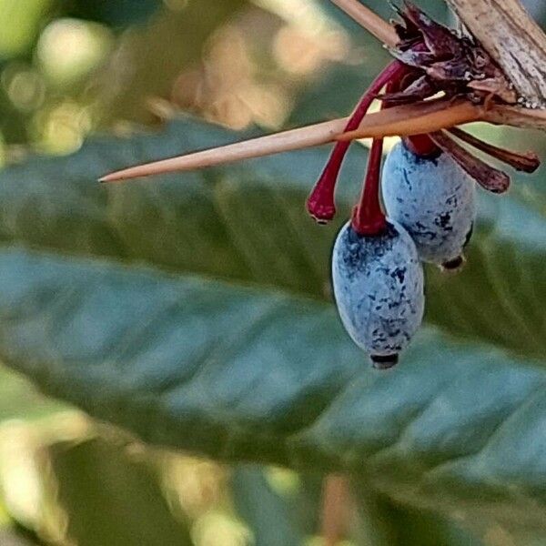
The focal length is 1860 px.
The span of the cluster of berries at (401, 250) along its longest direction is 12 mm.
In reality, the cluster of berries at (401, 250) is 7 mm wide.
